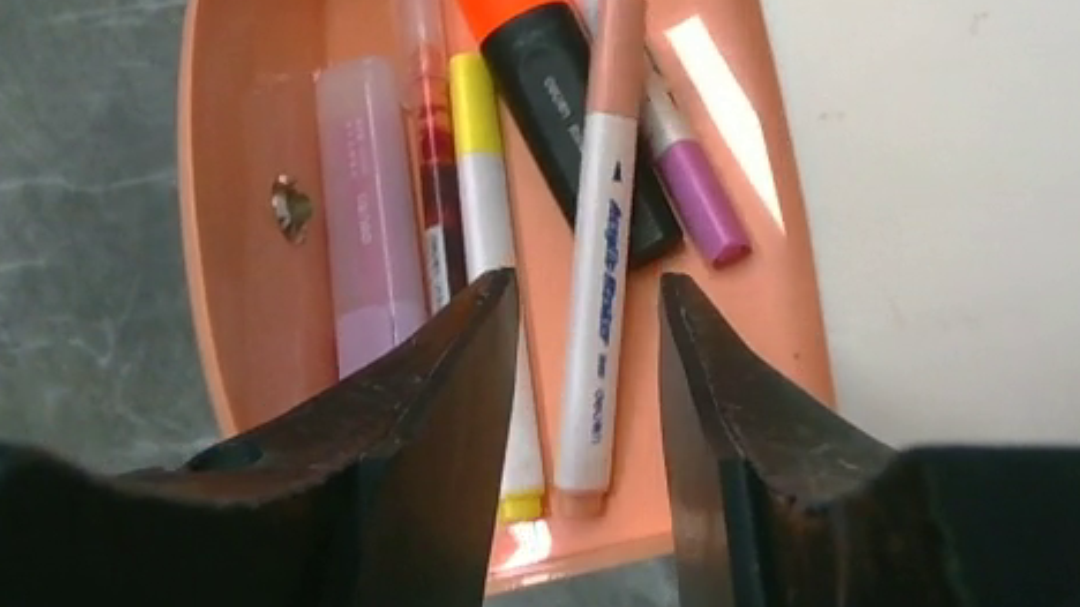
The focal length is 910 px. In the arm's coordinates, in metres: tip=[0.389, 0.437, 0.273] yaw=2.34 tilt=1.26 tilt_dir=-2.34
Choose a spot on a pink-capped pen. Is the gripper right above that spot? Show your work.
Pink-capped pen: at (598, 243)
Going straight down, the gripper lands at: (628, 369)
Gap right in the image ≈ -0.006 m
Gap up in the image ≈ 0.028 m
Image right, in the arm's axes = (cos(yaw), sin(yaw)) = (cos(2.34), sin(2.34)) = (-0.696, 0.718)
Image up, in the arm's axes = (-sin(yaw), cos(yaw)) = (-0.718, -0.696)
Move = gap right · image right + gap up · image up = -0.006 · (-0.696, 0.718) + 0.028 · (-0.718, -0.696) = (-0.016, -0.024) m
Goal = tip + move = (0.389, 0.437) + (-0.016, -0.024) = (0.373, 0.413) m
Distance to move = √((-0.016)² + (-0.024)²) = 0.029 m
Lined up (within 0.02 m)? 0.029 ≥ 0.02, so no
